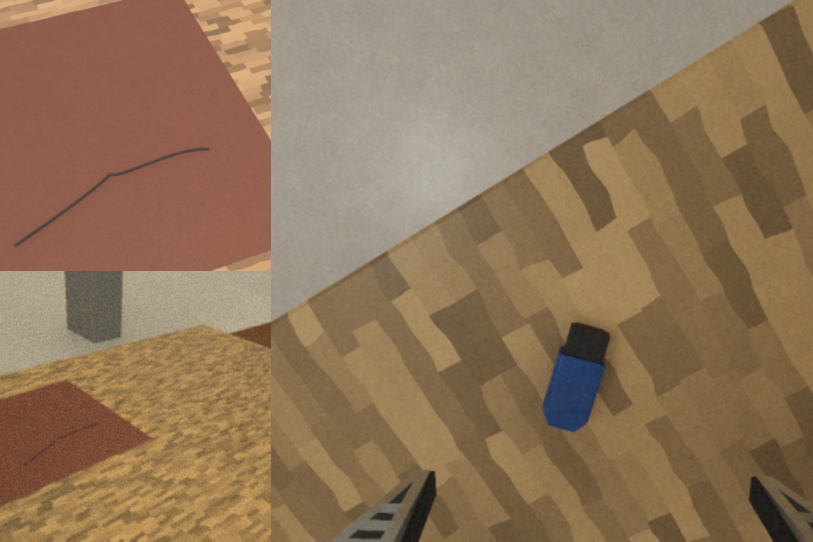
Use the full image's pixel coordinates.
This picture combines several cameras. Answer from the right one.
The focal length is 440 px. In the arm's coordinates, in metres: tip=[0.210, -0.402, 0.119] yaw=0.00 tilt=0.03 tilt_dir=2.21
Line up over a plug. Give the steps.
Plug: at (576, 378)
Spot straight below the gripper: (583, 401)
Gap right in the picture ≈ -0.003 m
Gap up in the picture ≈ 0.010 m
Picture right, in the arm's axes = (cos(yaw), sin(yaw)) = (cos(0.00), sin(0.00)) = (1.000, 0.000)
Picture up, in the arm's axes = (-sin(yaw), cos(yaw)) = (0.000, 1.000)
Move = gap right * picture right + gap up * picture up = -0.003 * (1.000, 0.000) + 0.010 * (0.000, 1.000) = (-0.003, 0.010) m
Target = tip + move = (0.210, -0.402) + (-0.003, 0.010) = (0.207, -0.392) m
Length of the move = sqrt((-0.003)^2 + 0.010^2) = 0.010 m
Lined up before the move (within 0.02 m)? 0.010 < 0.02, so yes
